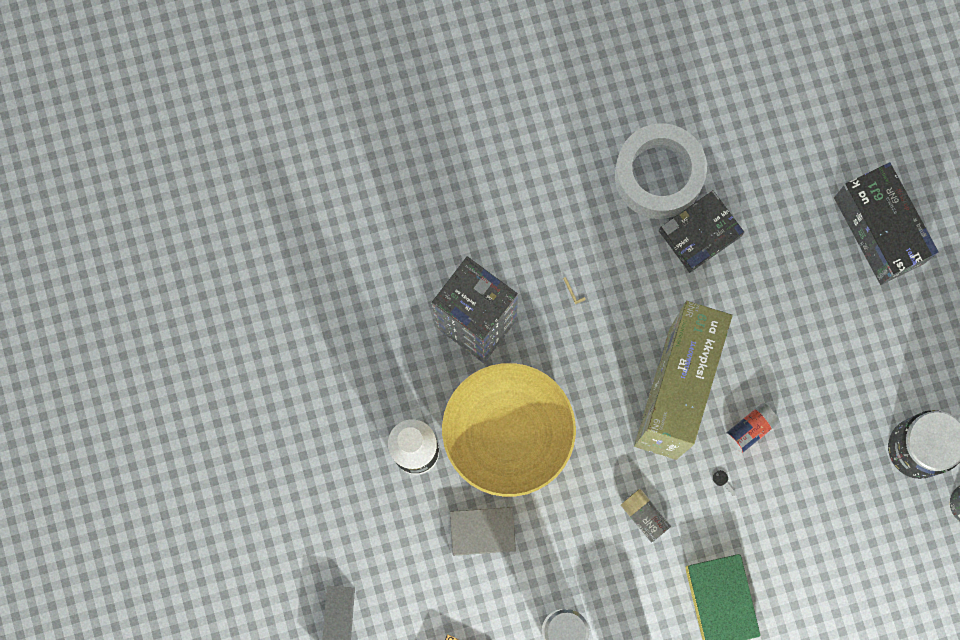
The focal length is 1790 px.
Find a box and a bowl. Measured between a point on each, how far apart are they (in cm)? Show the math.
Box: pixel (482, 531), depth ≈ 222.8 cm
Bowl: pixel (509, 429), depth ≈ 226.4 cm
Difference in the image plane ≈ 12.9 cm
Depth difference = 226.4 − 222.8 = 3.6 cm
Distance = √(difference in the image plane² + depth difference²) = √(12.9² + 3.6²) = 13.4 cm
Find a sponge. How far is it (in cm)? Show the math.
Pixel: (722, 599)
Opposite edges: (695, 607), (750, 594)
Span in the image = √((750 − 695)² + (607 − 594)²) = 57 px
Physical span ≈ 6.9 cm
Depth = focal length × physical span ÷ span in the image = 1790 × 6.9 ÷ 57 = 216.7 cm
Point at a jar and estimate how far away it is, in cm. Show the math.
Pixel: (925, 444)
Opposite edges: (924, 411), (924, 478)
Span in the image = 478 − 411 = 67 px
Physical span ≈ 8.3 cm
Depth = focal length × physical span ÷ span in the image = 1790 × 8.3 ÷ 67 = 221.7 cm
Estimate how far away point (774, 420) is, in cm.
223.7
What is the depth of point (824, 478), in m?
2.254
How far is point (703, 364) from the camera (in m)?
2.063
